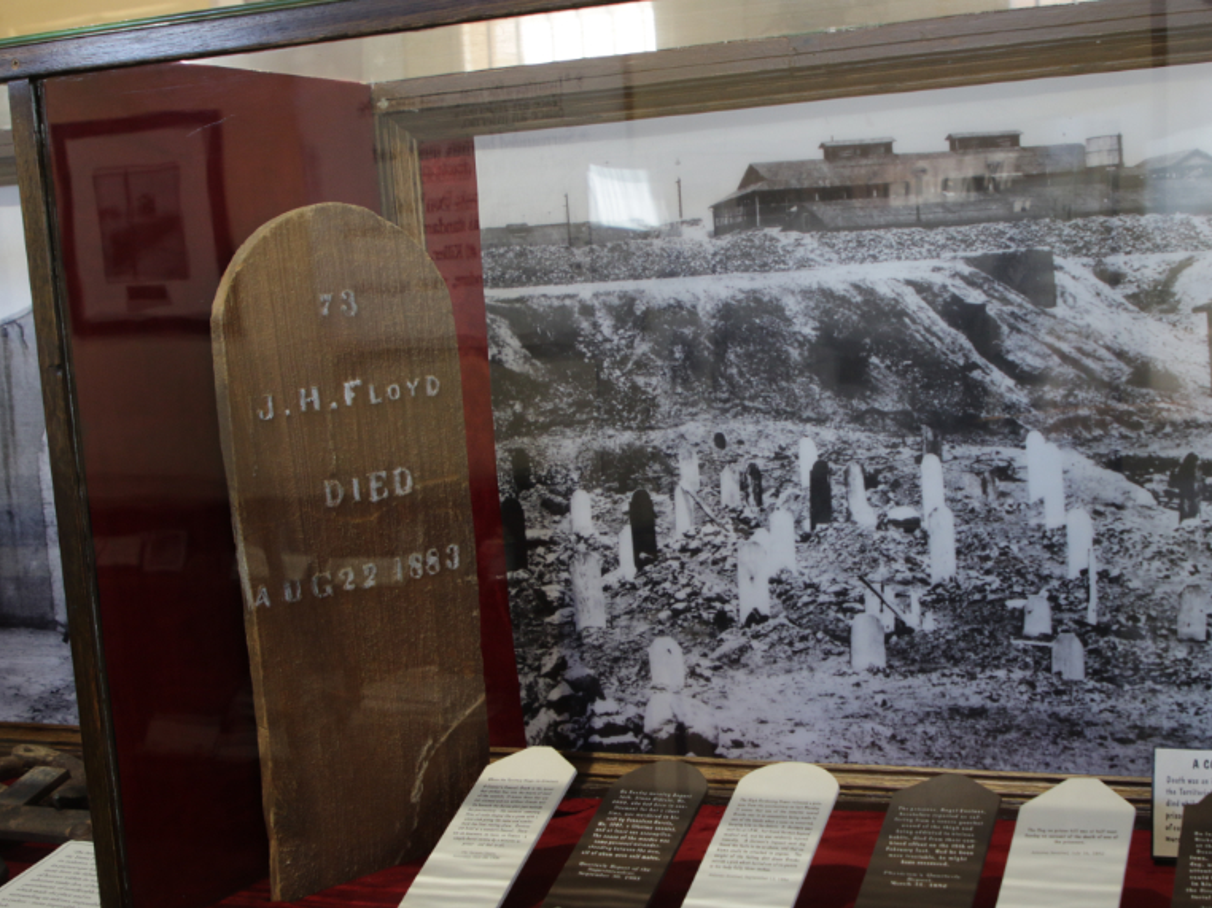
Query: how far is it the wooden grave marker near 352,538 to the black and white photograph near 947,420
(in centimetres) Format: JSON
Result: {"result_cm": 65}
Query: how far is it the small white label card near 1064,876 to the spot at 942,310
(in centimetres) Format: JSON
Result: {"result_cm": 61}
Query: how far is it the spot at 928,59 to the spot at 1076,73
(in centimetres) Format: JSON
Result: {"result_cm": 15}
Query: Pick the farther one: the small white label card near 1064,876 or the spot at 721,403. Format: JSON
Result: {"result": "spot at 721,403"}
Query: Check whether the distance from the camera to the wooden grave marker near 352,538 is below 400 cm. Format: JSON
Result: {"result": true}
Query: Estimate the distance between the camera and the black and white photograph near 947,420. (in centimetres) Format: JSON
Result: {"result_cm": 202}
